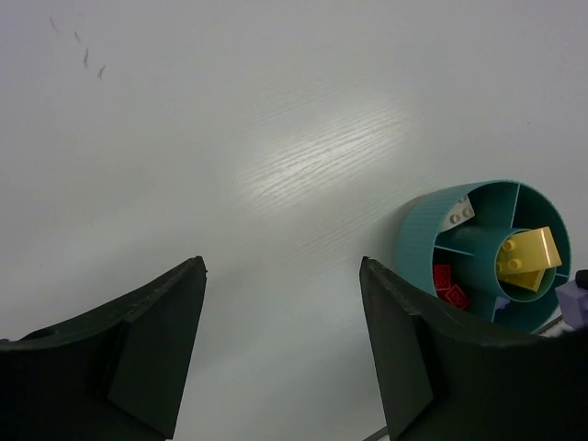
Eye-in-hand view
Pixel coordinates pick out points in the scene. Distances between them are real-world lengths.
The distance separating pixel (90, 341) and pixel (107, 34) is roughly 0.364 metres.
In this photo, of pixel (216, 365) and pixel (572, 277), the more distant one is pixel (572, 277).
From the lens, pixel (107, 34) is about 0.339 metres away.
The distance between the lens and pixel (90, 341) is 0.069 metres.
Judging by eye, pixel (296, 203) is 0.377 metres from the camera.
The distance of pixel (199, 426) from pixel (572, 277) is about 0.474 metres.
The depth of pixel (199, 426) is 0.360 metres.
